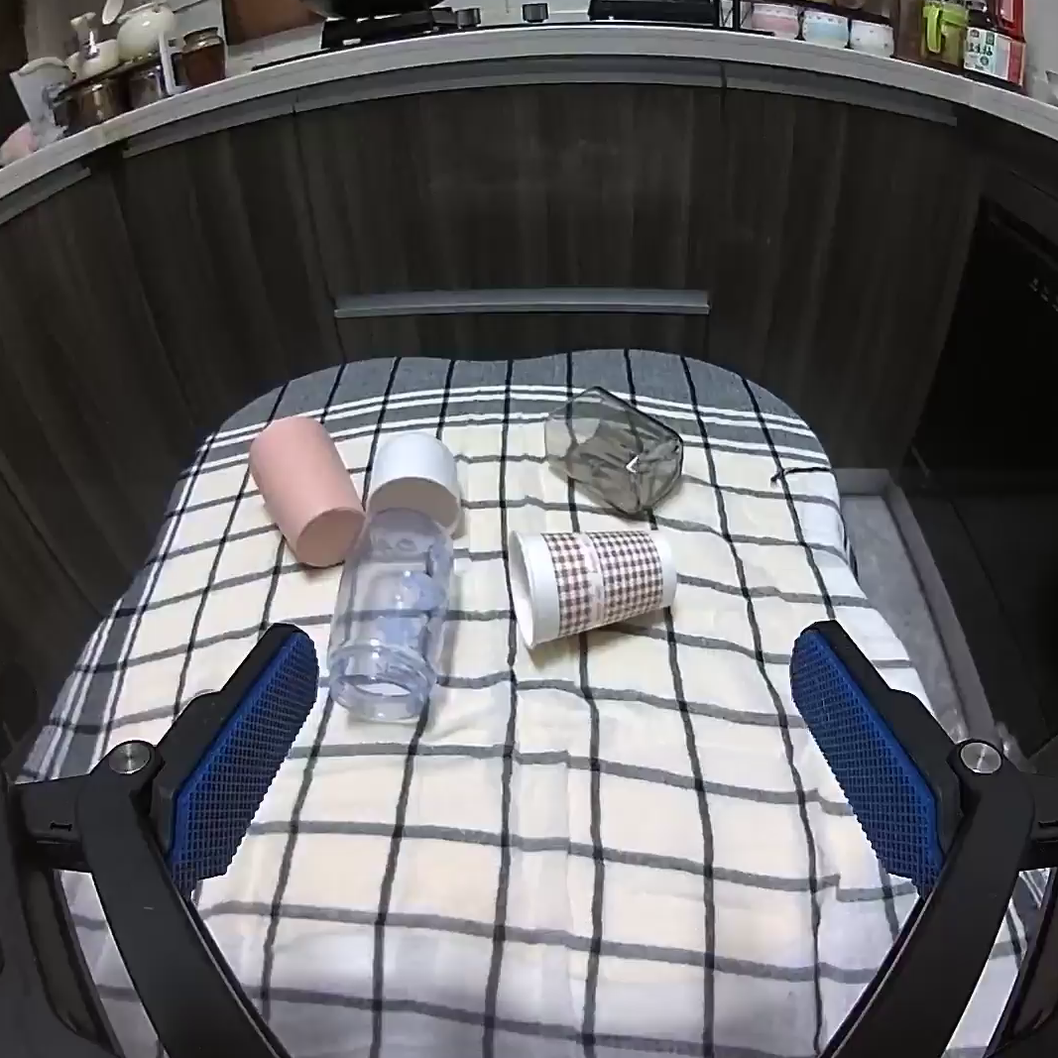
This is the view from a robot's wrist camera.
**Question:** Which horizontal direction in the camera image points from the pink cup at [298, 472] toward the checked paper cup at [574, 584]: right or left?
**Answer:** Right.

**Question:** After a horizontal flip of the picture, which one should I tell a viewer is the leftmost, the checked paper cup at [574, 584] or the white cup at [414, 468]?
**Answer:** The checked paper cup.

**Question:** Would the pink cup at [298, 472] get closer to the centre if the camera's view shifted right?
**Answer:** No.

